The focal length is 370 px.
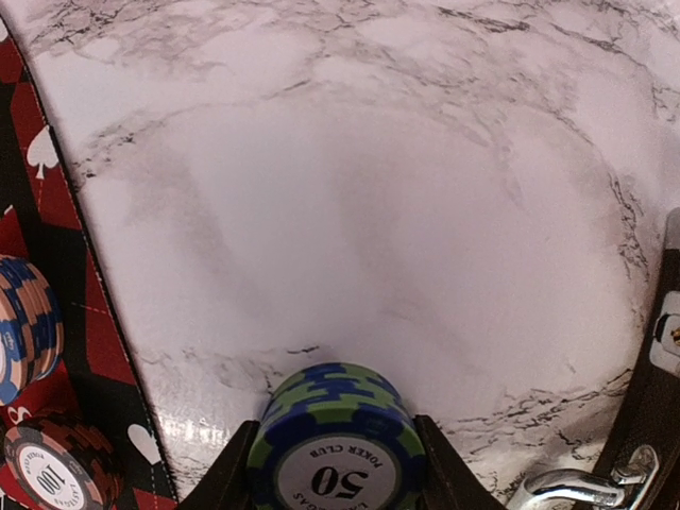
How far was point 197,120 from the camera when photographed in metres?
0.09

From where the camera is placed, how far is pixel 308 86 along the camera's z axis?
0.09m

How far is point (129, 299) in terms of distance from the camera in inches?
3.51

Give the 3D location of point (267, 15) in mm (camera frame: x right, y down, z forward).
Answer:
(-17, -64, 83)

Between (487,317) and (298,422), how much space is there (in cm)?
5.9

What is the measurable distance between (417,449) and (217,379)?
0.181ft

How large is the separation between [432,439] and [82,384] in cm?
10.0

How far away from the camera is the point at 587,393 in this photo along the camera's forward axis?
3.92 inches

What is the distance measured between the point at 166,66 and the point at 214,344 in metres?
0.08

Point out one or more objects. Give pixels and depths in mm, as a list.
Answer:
- round mat [98,319]: 87 mm

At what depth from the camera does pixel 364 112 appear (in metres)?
0.09

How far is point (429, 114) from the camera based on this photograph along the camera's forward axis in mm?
88

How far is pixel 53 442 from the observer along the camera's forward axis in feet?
0.24

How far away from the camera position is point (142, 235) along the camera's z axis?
0.09 metres

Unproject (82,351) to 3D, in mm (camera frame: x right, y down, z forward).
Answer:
(-73, 29, 87)
